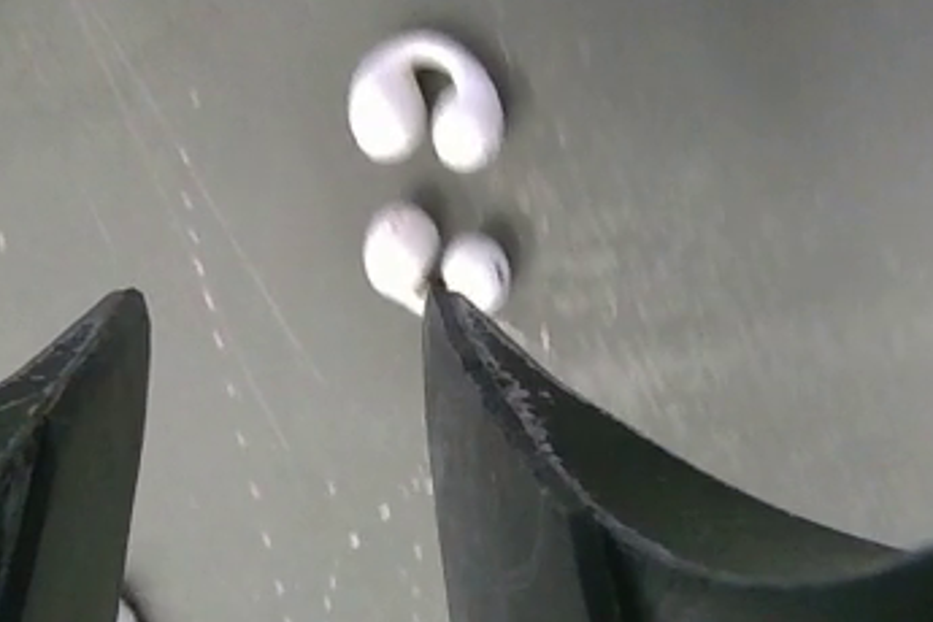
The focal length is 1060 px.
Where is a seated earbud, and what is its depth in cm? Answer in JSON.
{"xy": [471, 269], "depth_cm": 19.7}
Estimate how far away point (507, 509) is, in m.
0.09
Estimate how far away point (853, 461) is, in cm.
17.5
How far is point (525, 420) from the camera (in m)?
0.10
